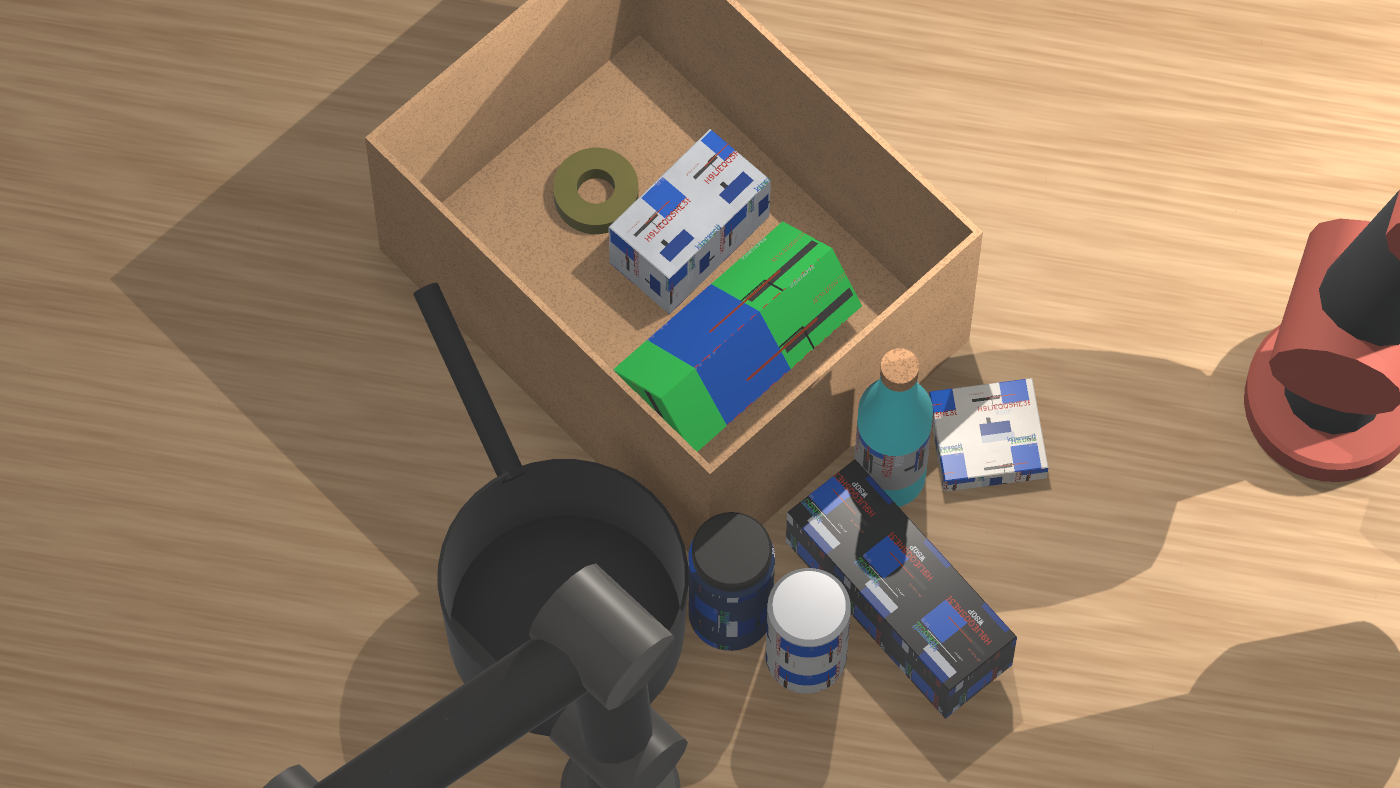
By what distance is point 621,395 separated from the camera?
4.152 m

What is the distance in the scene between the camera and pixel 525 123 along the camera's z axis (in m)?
4.447

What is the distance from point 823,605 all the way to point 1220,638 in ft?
1.145

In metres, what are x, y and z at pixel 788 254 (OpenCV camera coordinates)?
(0.073, -0.115, 4.333)

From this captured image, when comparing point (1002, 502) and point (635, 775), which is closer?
point (635, 775)

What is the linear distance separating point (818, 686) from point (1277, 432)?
1.428 ft

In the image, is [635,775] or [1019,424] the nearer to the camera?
[635,775]

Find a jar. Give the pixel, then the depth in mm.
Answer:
(730, 581), 4150 mm

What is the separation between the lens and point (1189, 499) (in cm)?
433.8

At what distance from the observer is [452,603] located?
429.3 cm

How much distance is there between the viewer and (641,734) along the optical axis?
4.021 metres

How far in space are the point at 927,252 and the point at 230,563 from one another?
62.5 centimetres

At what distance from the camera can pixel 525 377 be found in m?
4.340

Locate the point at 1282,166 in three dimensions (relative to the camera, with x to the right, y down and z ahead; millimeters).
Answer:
(492, -192, 4453)

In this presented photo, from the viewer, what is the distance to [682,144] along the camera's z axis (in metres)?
4.456

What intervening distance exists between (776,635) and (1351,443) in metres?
0.517

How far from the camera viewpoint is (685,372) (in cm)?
427.6
